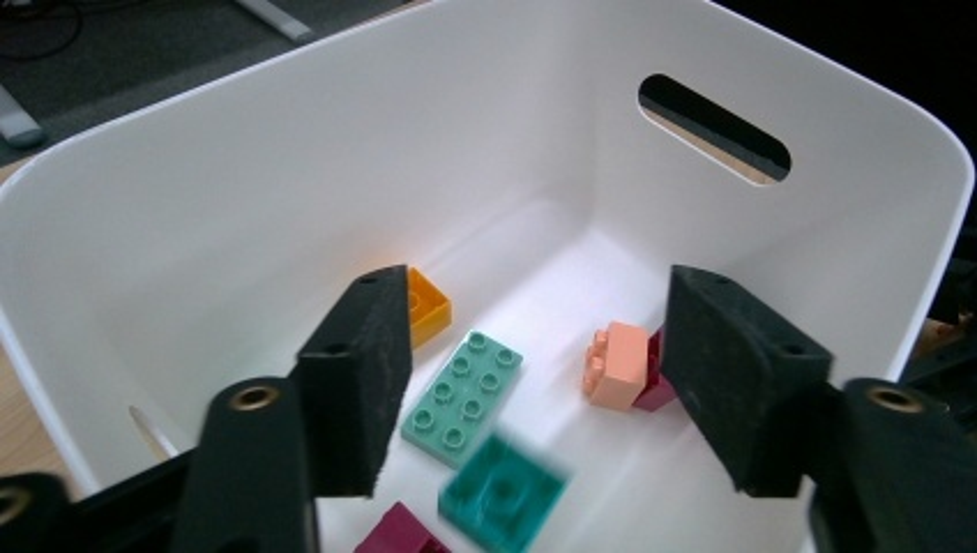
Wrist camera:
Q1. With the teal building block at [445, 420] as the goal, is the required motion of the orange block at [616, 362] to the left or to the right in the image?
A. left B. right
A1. A

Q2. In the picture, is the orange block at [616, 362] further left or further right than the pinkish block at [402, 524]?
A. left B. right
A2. B

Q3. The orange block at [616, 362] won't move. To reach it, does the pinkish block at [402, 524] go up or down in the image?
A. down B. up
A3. B

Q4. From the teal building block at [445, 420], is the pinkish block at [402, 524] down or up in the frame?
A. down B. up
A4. A

